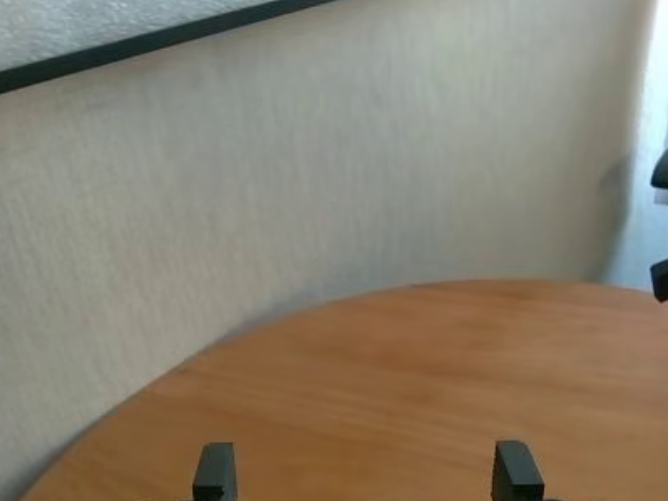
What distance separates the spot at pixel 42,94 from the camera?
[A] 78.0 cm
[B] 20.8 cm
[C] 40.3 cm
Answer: [C] 40.3 cm
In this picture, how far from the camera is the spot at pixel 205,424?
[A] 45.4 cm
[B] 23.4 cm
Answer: [A] 45.4 cm
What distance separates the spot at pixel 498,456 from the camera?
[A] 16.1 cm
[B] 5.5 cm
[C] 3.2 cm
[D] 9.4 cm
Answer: [A] 16.1 cm
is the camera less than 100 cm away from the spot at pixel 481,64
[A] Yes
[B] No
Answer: [A] Yes
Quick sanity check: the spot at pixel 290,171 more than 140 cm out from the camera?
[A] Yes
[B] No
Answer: [B] No
